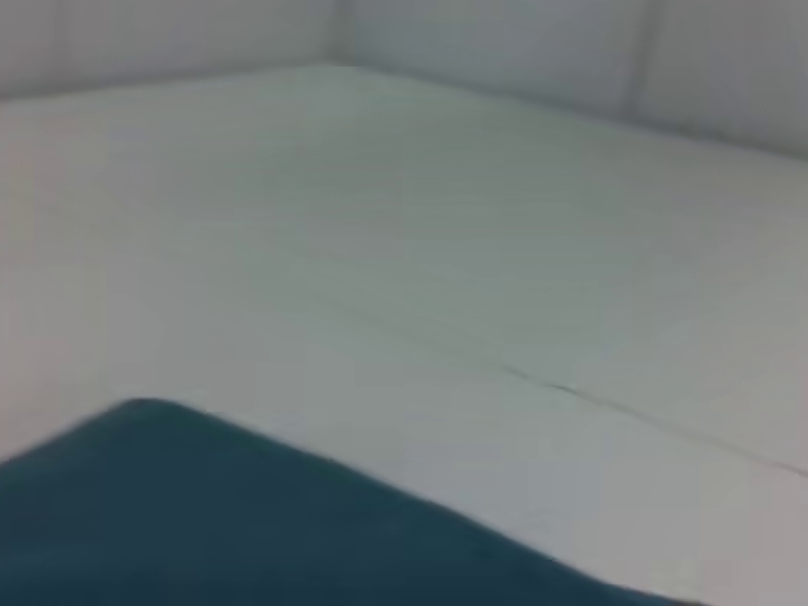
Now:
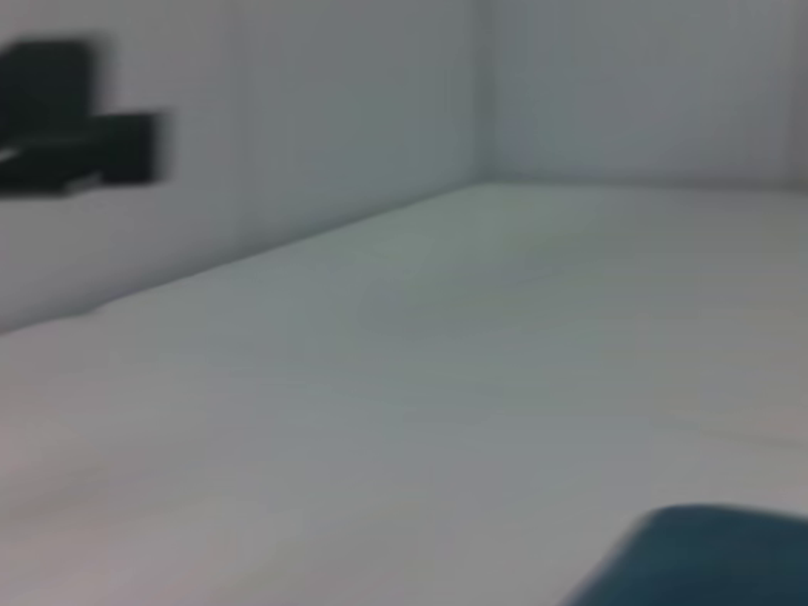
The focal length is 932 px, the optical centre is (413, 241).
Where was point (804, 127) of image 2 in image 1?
[660, 78]
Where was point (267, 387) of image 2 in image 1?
[10, 257]
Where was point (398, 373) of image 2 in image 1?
[159, 263]
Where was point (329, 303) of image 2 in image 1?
[123, 176]
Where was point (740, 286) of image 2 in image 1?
[543, 226]
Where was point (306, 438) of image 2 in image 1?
[25, 318]
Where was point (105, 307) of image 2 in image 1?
out of view
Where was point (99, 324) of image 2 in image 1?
out of view
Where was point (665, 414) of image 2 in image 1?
[408, 345]
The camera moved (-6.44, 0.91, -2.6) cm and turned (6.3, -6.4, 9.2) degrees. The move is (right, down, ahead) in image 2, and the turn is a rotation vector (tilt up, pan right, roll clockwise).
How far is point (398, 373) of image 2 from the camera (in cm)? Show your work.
In image 1: (159, 263)
Lens distortion: small
Corrected for the turn = (159, 263) rotated by (-6.3, 6.4, -9.2) degrees = (280, 396)
Shift in x = 280 - 398 = -118 px
Pixels from centre = 280 - 413 = -133 px
Depth = (focal length · move right - pixels from centre · move ahead) / shift = (932 · (-6.44) - (-133) · (-2.6)) / (-118) = (-6002.08 - 345.8) / (-118) = -6347.88 / (-118) = 53.8 cm
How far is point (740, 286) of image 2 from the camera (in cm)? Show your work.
In image 1: (543, 226)
Lens distortion: small
Corrected for the turn = (543, 226) rotated by (-6.3, 6.4, -9.2) degrees = (656, 300)
Shift in x = 656 - 740 = -84 px
Pixels from centre = 656 - 413 = 243 px
Depth = (focal length · move right - pixels from centre · move ahead) / shift = (932 · (-6.44) - 243 · (-2.6)) / (-84) = (-6002.08 - (-631.8)) / (-84) = -5370.28 / (-84) = 63.9 cm
